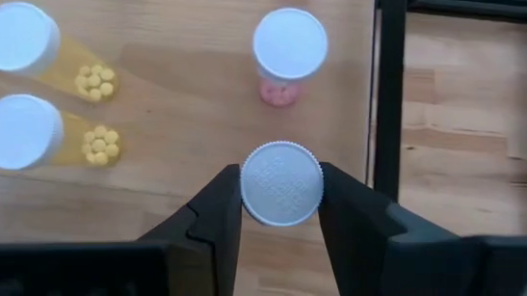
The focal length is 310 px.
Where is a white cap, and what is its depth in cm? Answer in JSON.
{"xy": [21, 125], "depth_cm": 10.9}
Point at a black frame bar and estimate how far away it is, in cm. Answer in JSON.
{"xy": [443, 1], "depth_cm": 32.1}
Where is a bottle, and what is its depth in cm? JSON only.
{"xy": [26, 49], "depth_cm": 11.2}
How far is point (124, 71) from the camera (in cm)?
17.6
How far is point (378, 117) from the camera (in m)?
0.14
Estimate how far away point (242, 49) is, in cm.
17.7
